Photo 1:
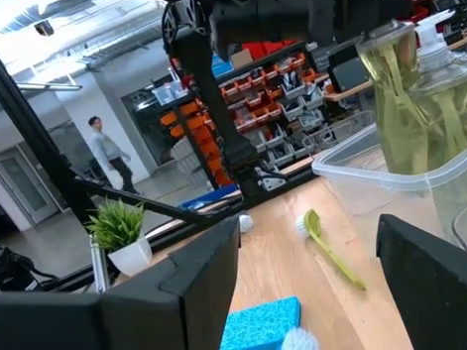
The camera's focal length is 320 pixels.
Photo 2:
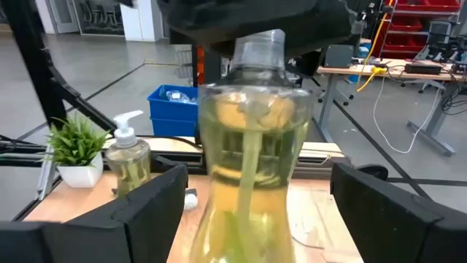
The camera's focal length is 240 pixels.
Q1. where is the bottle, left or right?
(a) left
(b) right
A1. (a) left

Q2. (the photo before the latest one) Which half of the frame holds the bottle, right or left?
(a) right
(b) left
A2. (a) right

